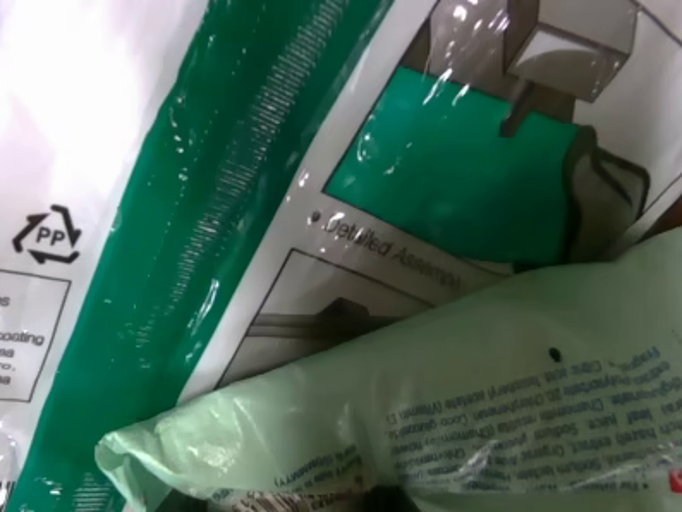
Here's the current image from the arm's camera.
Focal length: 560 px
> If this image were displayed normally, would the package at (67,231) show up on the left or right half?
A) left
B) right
A
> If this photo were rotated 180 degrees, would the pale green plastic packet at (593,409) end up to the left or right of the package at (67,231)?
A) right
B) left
B
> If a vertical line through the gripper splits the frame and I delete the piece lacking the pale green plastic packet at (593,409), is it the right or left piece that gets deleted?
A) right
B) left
B
